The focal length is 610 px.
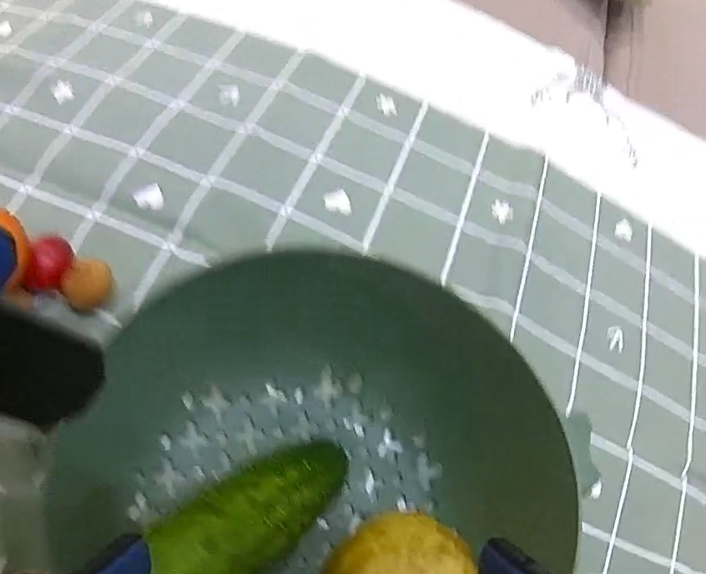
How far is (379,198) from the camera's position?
374 mm

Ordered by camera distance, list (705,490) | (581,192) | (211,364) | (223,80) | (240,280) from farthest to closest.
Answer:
(581,192) → (223,80) → (705,490) → (211,364) → (240,280)

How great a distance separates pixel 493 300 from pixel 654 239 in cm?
16.8

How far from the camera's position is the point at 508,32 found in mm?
516

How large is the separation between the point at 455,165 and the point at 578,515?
252mm

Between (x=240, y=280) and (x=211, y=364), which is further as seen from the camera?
(x=211, y=364)

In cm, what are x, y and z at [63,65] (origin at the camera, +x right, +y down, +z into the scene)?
(-19.1, -15.8, 37.5)

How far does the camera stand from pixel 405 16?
19.15 inches

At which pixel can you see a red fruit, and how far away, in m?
(49,259), 0.283 m

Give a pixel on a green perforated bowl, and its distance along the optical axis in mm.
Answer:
(501, 370), 252 mm

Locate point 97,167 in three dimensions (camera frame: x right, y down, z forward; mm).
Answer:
(-145, -74, 338)

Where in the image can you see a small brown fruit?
[90, 284]

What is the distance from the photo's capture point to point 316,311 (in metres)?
0.27

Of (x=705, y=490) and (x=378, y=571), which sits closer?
(x=378, y=571)

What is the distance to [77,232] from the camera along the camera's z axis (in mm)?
315

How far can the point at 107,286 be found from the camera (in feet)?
0.94

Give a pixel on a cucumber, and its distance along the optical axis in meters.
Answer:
(234, 536), 0.200 meters

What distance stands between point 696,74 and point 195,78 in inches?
20.64

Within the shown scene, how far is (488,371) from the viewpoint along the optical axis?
0.841ft

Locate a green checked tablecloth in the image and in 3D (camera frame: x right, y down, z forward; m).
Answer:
(241, 128), at (-0.067, -0.100, 0.377)

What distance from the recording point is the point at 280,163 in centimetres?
36.9

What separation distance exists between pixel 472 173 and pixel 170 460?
263 mm
